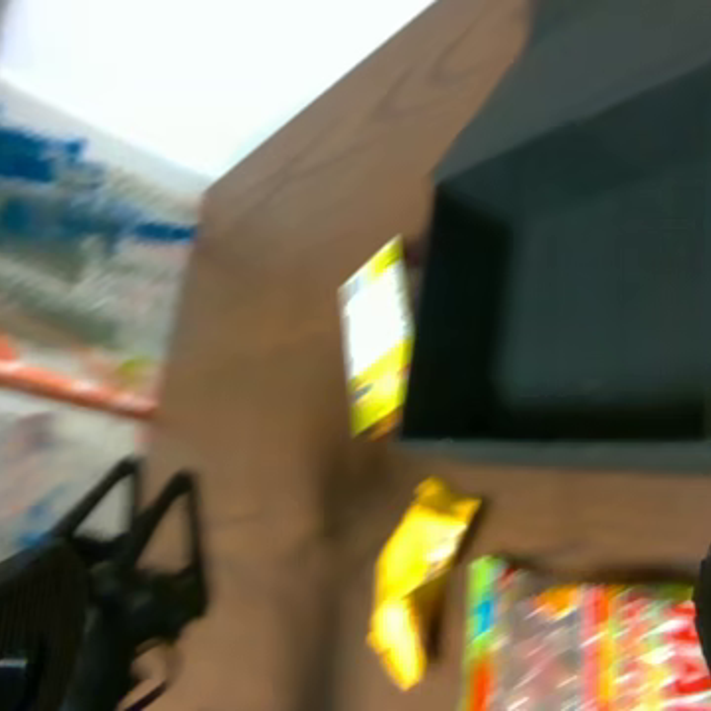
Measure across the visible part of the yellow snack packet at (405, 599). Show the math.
True size ≈ 13.9 cm
Opposite edges: (383, 667), (444, 485)
Apparent size = sqrt((444 - 383)^2 + (667 - 485)^2) = 192 px
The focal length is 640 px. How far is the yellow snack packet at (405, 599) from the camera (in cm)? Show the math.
Distance from the camera = focal length * true size / apparent size = 640 * 13.9 / 192 = 46.3 cm
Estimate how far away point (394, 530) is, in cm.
48.9
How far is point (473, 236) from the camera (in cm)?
44.3
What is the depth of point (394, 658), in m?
0.433
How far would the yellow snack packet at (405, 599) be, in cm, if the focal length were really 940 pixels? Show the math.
Distance from the camera = focal length * true size / apparent size = 940 * 13.9 / 192 = 68.1 cm
